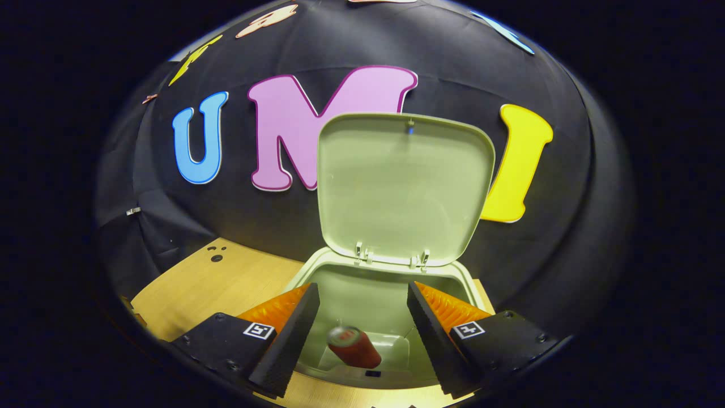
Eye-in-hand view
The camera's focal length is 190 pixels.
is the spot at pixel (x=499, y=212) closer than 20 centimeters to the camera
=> No
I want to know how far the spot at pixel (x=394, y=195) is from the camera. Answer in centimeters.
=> 18.0 centimeters
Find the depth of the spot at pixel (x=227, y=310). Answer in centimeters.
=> 31.8 centimeters
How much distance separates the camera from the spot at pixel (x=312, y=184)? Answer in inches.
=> 14.3 inches
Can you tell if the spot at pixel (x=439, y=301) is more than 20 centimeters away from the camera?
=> No
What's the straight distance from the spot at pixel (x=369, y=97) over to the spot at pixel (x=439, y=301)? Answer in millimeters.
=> 328 millimeters
